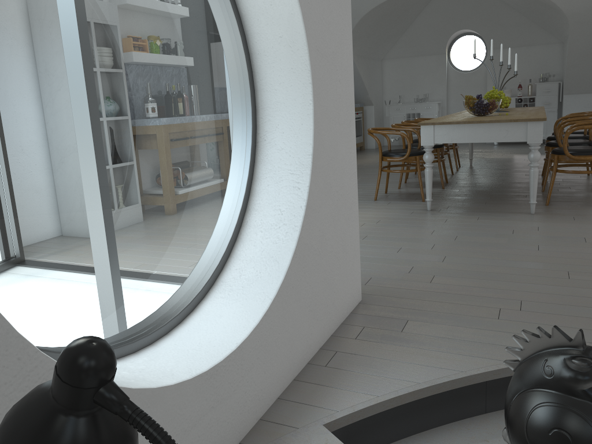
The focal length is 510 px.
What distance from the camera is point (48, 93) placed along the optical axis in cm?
1856

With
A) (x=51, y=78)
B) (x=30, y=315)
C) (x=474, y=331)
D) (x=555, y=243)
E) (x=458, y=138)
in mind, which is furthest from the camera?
(x=51, y=78)

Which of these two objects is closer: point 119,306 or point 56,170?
point 119,306

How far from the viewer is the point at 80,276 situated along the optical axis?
18167 mm

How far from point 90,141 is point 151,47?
19283 millimetres

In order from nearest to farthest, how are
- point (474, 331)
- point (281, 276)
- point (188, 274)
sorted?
point (281, 276) → point (474, 331) → point (188, 274)

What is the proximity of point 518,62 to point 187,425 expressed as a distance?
1055cm

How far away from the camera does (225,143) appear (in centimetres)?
3525

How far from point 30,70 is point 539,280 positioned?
19618 millimetres

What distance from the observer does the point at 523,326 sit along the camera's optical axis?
2253 mm

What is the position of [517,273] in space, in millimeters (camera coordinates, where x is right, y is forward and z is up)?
(1264, 2921, -379)

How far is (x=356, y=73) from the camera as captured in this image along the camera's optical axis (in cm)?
995

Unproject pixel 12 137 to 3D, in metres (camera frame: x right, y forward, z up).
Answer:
(-10.15, 18.34, 2.48)

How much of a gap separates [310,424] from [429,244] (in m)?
2.19

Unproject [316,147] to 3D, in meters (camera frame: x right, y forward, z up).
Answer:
(0.08, 2.06, 0.24)

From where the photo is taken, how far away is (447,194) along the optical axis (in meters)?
5.38

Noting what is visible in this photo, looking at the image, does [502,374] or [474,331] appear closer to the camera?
[502,374]

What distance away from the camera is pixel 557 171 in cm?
453

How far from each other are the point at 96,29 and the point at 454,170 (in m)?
42.0

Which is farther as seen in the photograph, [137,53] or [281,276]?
[137,53]

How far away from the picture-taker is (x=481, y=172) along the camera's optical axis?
6747 mm

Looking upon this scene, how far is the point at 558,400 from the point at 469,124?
333 cm

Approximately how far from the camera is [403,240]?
12.2ft
